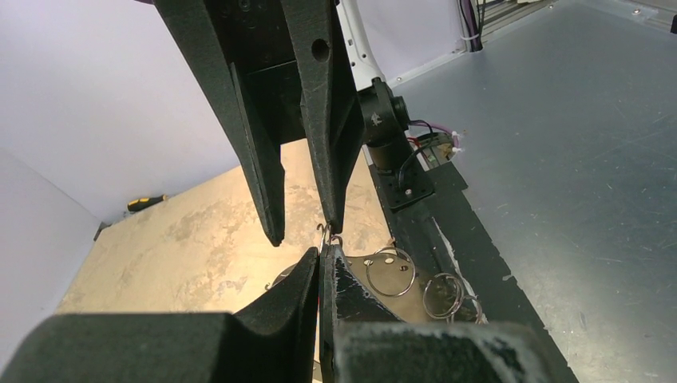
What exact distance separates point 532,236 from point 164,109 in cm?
75.7

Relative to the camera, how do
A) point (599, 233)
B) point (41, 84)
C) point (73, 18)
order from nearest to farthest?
point (599, 233) → point (73, 18) → point (41, 84)

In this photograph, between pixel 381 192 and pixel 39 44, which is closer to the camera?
pixel 381 192

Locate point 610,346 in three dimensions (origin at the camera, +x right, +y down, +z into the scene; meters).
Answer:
(0.229, 0.131, 0.291)

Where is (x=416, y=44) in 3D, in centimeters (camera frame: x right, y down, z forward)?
(15.7, -32.5, 73.9)

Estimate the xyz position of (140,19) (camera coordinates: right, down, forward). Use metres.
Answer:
(-0.383, -0.330, 0.640)

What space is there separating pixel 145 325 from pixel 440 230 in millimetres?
439

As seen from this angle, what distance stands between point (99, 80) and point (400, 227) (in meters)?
0.68

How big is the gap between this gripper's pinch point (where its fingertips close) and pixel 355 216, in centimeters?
39.0

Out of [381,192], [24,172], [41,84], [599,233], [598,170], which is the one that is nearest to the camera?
[599,233]

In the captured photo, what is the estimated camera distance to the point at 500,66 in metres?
0.65

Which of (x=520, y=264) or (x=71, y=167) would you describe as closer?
(x=520, y=264)

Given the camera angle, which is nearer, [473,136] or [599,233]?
[599,233]

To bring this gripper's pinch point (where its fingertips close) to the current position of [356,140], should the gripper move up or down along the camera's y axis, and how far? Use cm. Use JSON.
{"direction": "up", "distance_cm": 5.4}

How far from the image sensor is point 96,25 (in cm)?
63.7

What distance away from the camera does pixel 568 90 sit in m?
0.53

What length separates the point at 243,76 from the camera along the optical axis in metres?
0.16

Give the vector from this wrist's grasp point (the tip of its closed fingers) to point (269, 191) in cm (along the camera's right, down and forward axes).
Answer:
(-2.6, -2.5, 0.9)

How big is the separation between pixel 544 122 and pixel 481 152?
0.326 feet

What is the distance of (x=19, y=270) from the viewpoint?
69.9 centimetres

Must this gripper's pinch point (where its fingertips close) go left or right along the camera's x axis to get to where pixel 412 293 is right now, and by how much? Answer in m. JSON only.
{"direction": "right", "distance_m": 0.089}

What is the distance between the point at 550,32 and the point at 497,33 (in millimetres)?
107

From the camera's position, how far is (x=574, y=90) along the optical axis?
52.0cm

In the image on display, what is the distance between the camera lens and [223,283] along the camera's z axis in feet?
1.81

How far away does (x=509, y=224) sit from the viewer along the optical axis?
410mm

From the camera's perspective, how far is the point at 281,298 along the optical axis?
0.287ft

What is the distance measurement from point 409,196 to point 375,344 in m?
0.48
